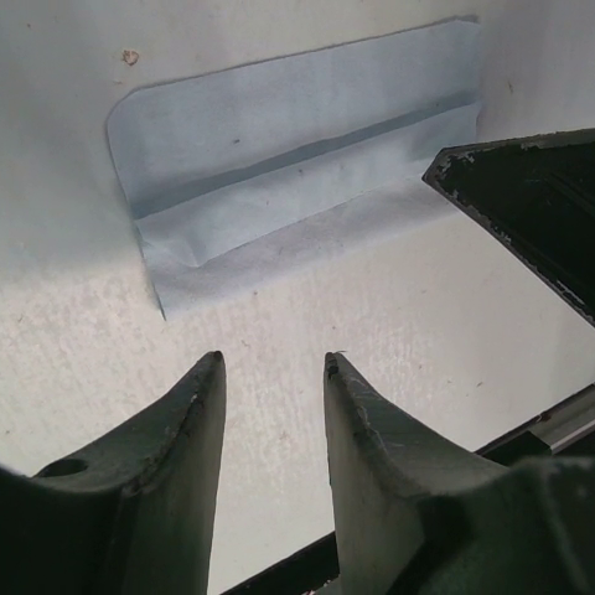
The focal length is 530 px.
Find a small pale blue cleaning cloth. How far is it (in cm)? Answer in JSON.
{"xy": [274, 151], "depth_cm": 17.3}
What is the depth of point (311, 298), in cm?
20.9
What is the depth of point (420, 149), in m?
0.20
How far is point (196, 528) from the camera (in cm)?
9.3
